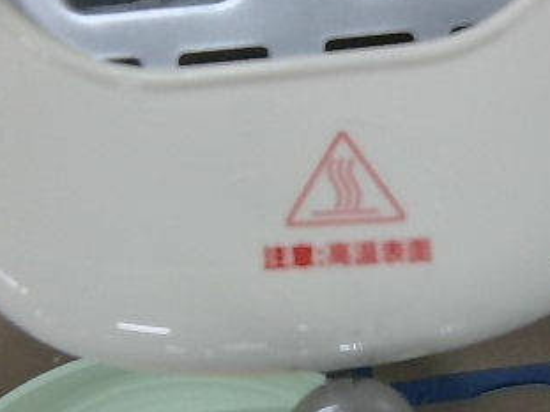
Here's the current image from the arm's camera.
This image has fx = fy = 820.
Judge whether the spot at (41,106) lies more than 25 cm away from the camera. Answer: No.
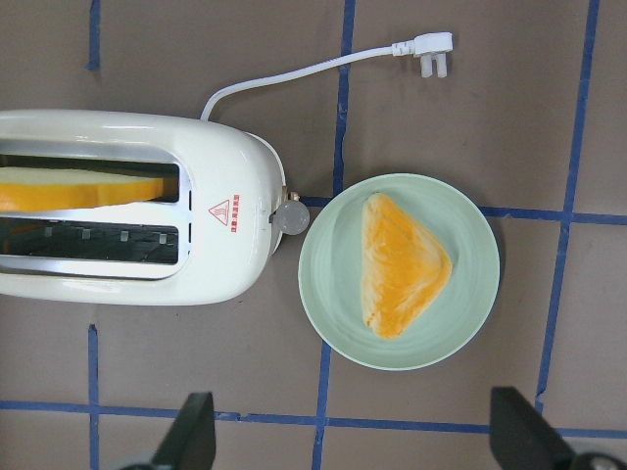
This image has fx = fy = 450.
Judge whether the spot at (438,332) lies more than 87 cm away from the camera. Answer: No.
